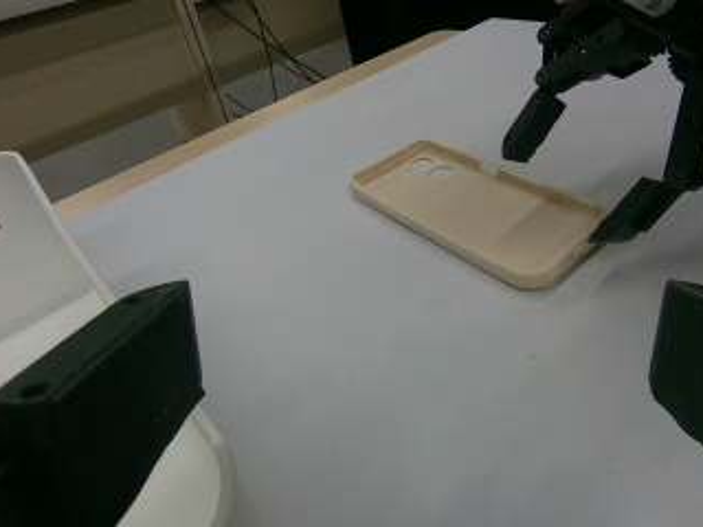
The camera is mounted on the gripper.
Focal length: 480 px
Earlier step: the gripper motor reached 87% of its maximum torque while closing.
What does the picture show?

A beige phone case lies on a white table by a black robotic gripper, with a white container at the left and dark gripper jaws in the foreground.

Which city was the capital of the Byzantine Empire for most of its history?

Constantinople was the capital of the Byzantine Empire for most of its history.

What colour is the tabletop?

White

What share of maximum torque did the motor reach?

The motor reached 87% of its maximum torque.

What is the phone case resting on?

The table

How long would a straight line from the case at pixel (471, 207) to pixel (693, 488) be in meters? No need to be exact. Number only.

0.20

